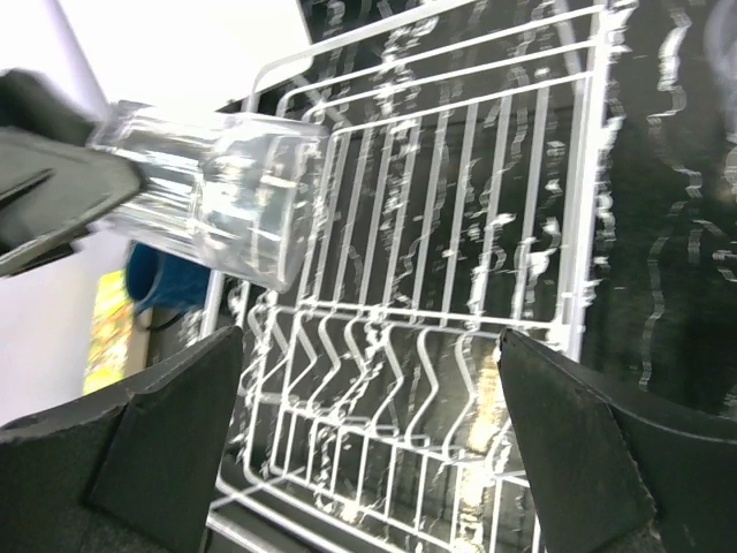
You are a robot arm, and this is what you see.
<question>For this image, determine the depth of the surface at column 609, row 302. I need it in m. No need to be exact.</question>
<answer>Close to 0.32 m.</answer>
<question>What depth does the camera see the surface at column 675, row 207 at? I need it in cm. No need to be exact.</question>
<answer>It's 31 cm away.</answer>
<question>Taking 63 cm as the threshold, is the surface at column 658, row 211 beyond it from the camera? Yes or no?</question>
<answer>no</answer>
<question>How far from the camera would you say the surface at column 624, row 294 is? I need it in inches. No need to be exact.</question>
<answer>Roughly 12 in from the viewpoint.</answer>
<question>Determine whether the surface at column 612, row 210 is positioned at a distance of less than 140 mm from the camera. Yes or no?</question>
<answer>no</answer>
